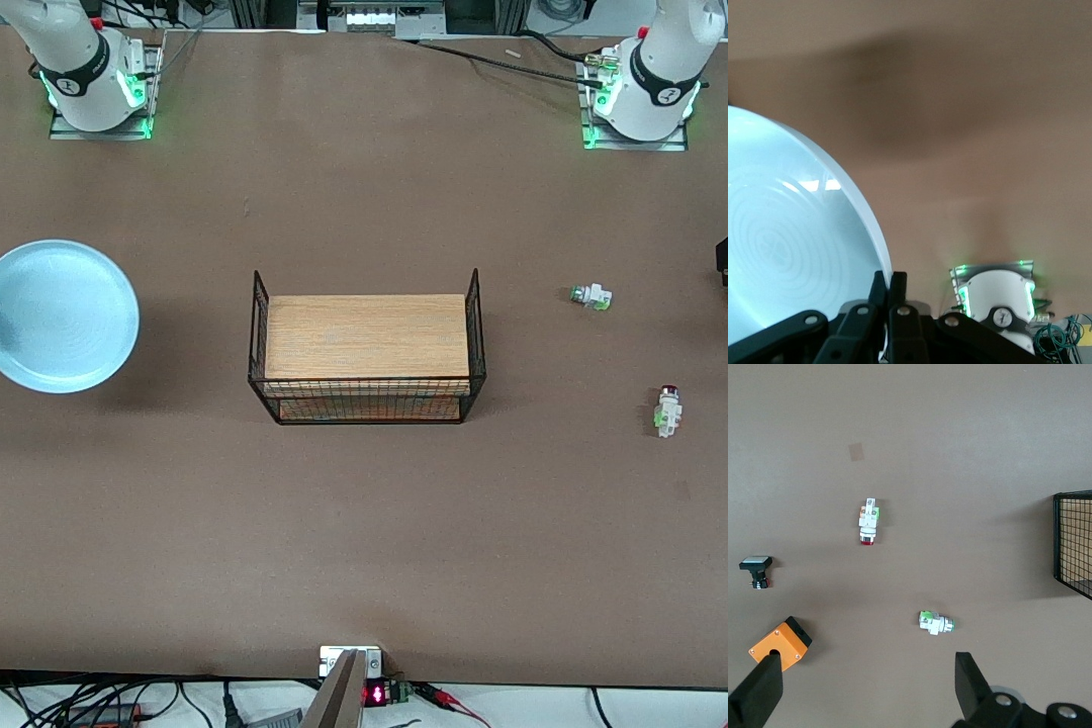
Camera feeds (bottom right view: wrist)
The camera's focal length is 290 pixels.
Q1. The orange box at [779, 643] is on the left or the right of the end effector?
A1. Left.

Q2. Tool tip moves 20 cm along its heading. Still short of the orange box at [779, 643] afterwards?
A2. Yep.

